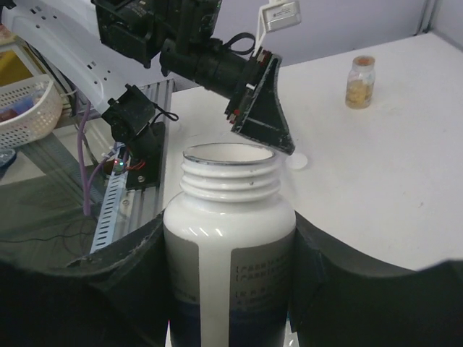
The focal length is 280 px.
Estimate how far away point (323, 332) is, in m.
0.077
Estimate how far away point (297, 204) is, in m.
0.459
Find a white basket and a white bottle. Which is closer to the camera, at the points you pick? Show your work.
White basket: pixel (36, 123), depth ≈ 67.5 cm
White bottle: pixel (230, 224), depth ≈ 9.0 cm
Comparison: 9.0 < 67.5
Answer: white bottle
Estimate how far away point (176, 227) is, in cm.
9.7
